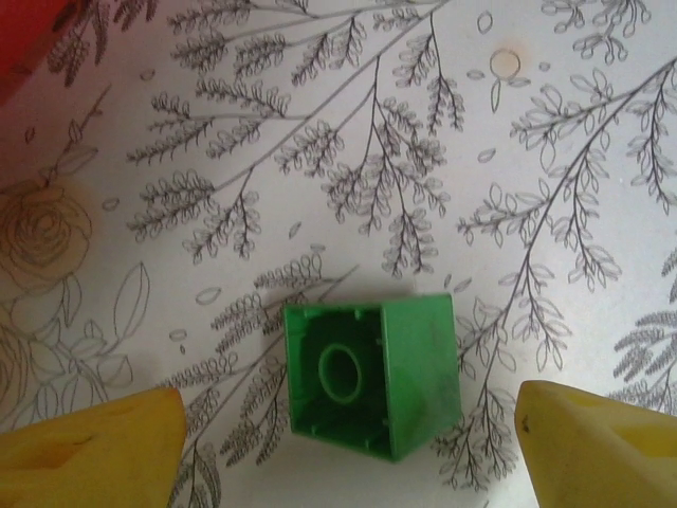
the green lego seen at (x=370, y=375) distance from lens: 3.6 inches
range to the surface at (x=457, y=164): 4.6 inches
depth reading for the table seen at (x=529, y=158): 4.6 inches
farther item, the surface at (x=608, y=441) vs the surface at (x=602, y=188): the surface at (x=602, y=188)
